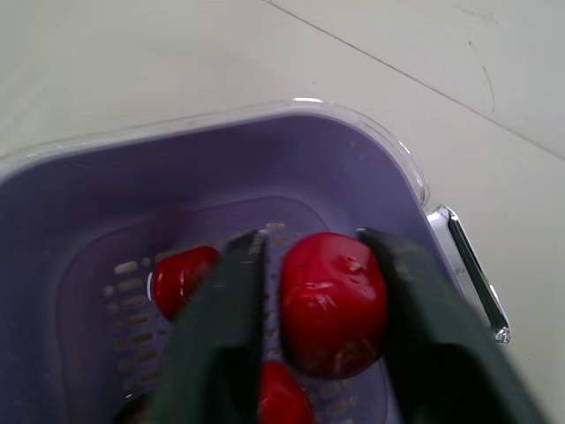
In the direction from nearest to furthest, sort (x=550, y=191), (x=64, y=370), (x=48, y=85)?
(x=64, y=370) → (x=48, y=85) → (x=550, y=191)

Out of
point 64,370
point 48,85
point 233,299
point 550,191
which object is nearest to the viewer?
point 233,299

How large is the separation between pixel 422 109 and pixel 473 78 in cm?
5.5

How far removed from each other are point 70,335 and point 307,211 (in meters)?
0.117

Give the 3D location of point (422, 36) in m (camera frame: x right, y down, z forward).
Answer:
(0.099, -0.125, 0.246)

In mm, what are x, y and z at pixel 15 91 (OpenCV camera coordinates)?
(-138, -62, 176)

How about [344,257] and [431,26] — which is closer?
[344,257]

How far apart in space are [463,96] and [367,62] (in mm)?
71

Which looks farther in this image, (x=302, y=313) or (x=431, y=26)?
(x=431, y=26)

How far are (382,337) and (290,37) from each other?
0.676 ft

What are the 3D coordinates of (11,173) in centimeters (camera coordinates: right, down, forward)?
(-8.4, -1.2, 10.5)

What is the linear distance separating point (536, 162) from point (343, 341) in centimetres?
23.5

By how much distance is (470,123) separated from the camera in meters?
0.230

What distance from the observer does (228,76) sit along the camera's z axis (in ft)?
0.667

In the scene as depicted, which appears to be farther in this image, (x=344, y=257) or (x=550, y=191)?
(x=550, y=191)

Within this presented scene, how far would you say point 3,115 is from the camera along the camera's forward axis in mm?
171

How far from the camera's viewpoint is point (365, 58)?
23.0 centimetres

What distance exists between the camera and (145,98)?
188 millimetres

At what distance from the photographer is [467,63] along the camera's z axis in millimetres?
247

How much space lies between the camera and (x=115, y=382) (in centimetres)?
13.9

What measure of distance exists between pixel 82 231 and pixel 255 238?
0.103 meters

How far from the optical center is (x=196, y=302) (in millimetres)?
65

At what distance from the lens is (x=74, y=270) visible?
0.148 meters
